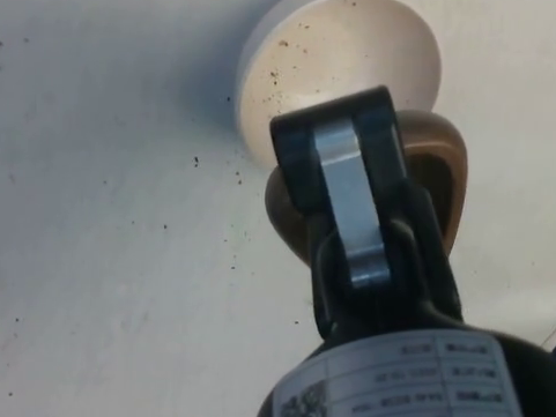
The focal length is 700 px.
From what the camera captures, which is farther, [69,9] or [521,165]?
[521,165]

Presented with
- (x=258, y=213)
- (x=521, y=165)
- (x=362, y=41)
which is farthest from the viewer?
(x=521, y=165)

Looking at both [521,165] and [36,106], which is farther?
[521,165]

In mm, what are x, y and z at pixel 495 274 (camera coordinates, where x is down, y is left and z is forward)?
(56, -185, 602)

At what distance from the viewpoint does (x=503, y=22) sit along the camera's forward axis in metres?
0.447

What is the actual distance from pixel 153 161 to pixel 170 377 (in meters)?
0.213

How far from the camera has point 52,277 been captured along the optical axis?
474 millimetres

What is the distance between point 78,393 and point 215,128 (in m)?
0.257

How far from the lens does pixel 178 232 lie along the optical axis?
0.480 metres

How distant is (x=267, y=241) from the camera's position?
0.508m

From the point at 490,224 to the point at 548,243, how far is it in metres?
0.069

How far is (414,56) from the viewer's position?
0.398 meters

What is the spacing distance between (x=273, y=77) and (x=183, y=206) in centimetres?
10.6

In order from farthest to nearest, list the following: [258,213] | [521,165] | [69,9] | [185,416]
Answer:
[185,416] → [521,165] → [258,213] → [69,9]

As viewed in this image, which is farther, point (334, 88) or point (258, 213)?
point (258, 213)

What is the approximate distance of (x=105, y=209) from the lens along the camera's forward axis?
0.453 metres

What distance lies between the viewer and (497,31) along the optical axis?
1.475ft

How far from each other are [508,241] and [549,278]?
78 millimetres

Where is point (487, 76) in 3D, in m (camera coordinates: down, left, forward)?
(-0.086, -0.137, 0.469)

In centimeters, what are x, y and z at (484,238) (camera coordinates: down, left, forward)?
(2.4, -16.7, 57.0)

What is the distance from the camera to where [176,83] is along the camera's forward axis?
1.350 ft

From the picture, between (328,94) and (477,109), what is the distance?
11.3 centimetres

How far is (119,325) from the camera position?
519mm
